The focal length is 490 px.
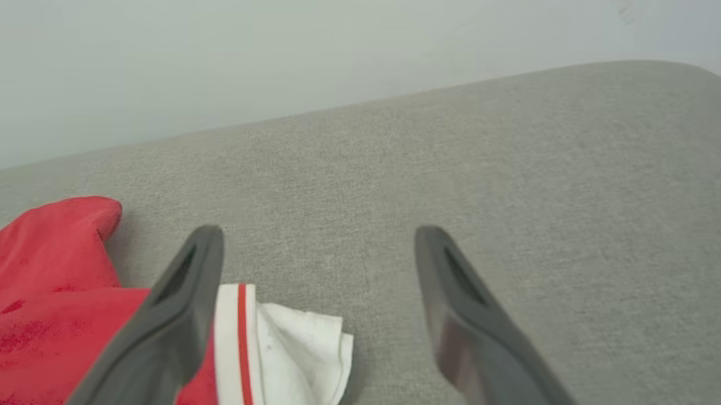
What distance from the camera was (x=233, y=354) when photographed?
0.649 feet

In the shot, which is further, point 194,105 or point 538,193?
point 194,105

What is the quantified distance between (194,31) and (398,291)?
0.443 m

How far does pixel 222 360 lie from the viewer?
0.195 metres

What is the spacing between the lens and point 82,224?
0.297m

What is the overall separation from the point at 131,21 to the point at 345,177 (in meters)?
0.375

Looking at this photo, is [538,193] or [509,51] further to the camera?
[509,51]

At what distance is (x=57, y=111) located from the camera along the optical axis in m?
0.601

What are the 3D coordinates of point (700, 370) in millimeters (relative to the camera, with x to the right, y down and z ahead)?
(147, 73, 218)

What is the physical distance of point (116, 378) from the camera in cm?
6.7

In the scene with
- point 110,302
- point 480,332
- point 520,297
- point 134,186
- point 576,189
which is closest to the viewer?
point 480,332

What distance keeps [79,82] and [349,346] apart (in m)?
0.551

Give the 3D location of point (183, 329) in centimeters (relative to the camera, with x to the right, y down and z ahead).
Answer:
(-3.0, 2.2, 8.0)

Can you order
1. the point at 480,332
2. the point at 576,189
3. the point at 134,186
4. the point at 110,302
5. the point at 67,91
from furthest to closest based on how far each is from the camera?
1. the point at 67,91
2. the point at 134,186
3. the point at 576,189
4. the point at 110,302
5. the point at 480,332

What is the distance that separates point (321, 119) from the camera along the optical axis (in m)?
0.452

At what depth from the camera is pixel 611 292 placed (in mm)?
254

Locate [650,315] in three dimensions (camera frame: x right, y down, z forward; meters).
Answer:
(0.138, 0.054, 0.241)

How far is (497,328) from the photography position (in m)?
0.083

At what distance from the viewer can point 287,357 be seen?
0.202 metres

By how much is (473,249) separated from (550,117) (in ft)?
0.533

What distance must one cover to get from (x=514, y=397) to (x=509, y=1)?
58.4 centimetres

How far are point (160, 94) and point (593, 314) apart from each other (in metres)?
0.550

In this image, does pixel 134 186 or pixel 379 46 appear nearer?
pixel 134 186
